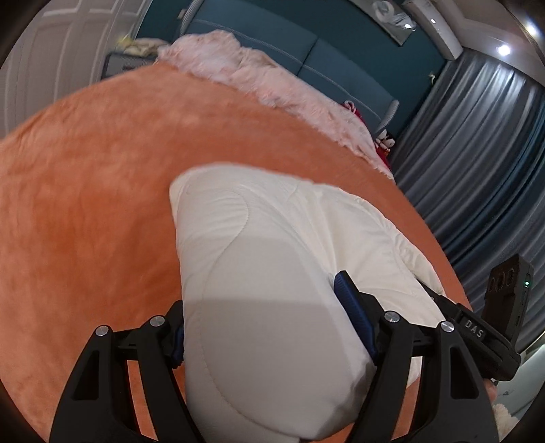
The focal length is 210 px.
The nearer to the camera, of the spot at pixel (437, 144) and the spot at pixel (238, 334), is the spot at pixel (238, 334).
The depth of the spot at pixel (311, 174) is 54 centimetres.
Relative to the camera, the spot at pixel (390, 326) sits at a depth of 7 centimetres.
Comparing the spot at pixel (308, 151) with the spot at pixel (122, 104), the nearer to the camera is the spot at pixel (122, 104).
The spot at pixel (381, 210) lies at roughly 69 centimetres from the camera.
